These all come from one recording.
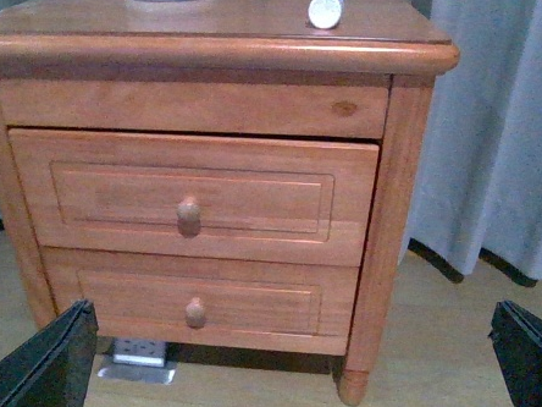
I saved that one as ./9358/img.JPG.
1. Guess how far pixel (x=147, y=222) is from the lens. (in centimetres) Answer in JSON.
{"estimate_cm": 52.7}
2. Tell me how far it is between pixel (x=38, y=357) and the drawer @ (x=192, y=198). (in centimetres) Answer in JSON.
{"estimate_cm": 43.2}
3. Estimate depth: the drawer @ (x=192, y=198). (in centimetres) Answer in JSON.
{"estimate_cm": 50.6}
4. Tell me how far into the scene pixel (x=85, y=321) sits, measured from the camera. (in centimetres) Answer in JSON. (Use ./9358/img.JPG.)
{"estimate_cm": 9.3}
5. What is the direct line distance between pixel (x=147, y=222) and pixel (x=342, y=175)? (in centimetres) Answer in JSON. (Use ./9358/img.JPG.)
{"estimate_cm": 21.6}
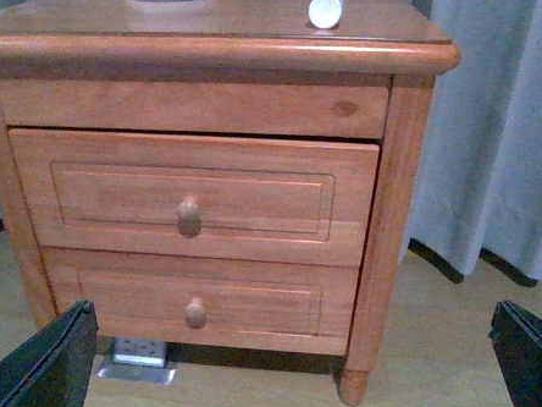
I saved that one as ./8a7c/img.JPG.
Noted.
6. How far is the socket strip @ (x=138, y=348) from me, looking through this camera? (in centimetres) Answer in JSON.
{"estimate_cm": 70.5}
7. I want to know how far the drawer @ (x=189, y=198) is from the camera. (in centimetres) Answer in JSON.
{"estimate_cm": 50.6}
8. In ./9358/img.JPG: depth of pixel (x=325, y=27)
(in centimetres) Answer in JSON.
{"estimate_cm": 44.2}
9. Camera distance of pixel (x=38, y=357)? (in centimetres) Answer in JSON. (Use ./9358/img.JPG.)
{"estimate_cm": 7.7}
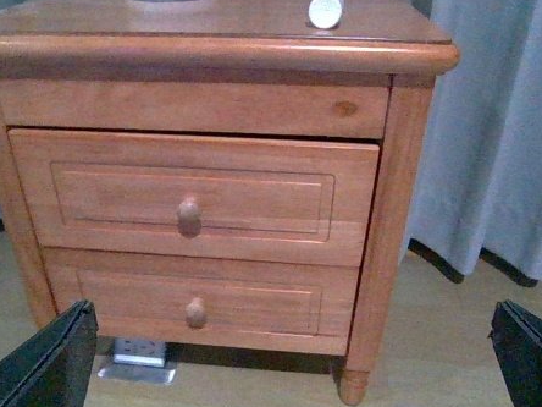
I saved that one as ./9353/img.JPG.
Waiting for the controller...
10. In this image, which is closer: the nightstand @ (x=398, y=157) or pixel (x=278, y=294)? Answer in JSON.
{"estimate": "nightstand @ (x=398, y=157)"}
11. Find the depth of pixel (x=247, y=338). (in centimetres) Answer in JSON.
{"estimate_cm": 61.2}
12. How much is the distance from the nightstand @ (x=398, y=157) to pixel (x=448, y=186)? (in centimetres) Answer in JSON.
{"estimate_cm": 43.9}
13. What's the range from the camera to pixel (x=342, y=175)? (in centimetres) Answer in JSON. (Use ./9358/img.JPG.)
{"estimate_cm": 48.4}
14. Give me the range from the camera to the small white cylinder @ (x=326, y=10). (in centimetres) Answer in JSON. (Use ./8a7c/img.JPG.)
{"estimate_cm": 43.8}
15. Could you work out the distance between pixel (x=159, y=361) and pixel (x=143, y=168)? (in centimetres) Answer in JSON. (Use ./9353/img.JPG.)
{"estimate_cm": 34.9}
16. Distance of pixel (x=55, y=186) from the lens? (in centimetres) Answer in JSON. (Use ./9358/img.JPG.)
{"estimate_cm": 51.4}
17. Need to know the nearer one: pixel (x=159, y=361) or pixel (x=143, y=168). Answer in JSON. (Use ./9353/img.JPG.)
{"estimate": "pixel (x=143, y=168)"}
